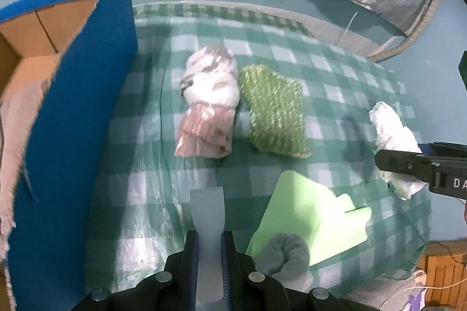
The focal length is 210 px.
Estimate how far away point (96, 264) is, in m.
0.166
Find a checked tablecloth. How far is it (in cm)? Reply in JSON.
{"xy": [147, 191], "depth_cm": 18.5}
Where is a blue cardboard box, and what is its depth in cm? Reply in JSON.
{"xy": [78, 122], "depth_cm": 12.3}
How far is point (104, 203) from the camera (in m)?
0.177
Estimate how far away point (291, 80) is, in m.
0.235
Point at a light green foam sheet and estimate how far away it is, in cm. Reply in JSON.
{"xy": [307, 218], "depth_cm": 20.2}
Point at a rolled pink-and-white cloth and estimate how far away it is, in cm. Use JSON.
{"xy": [212, 102], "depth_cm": 16.8}
